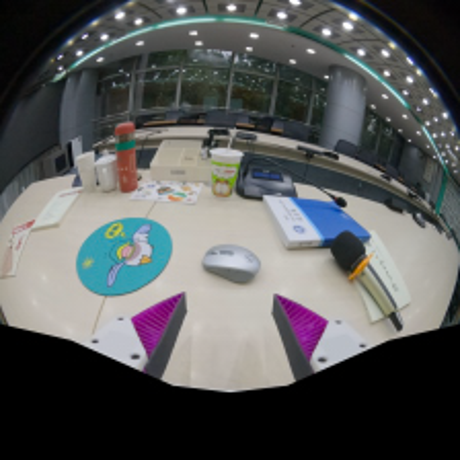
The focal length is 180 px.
After rotating the frame by 180°, which direction from the red bottle at (126,157), left or right, would you look to find the paper cup?
left
As a shutter curtain closes across the frame starting from the right, which is hidden last, the paper cup or the red bottle at (126,157)?
the red bottle
If pixel size alone were used to judge real size, would that method underestimate or overestimate the computer mouse relative to the red bottle at (126,157)?
overestimate
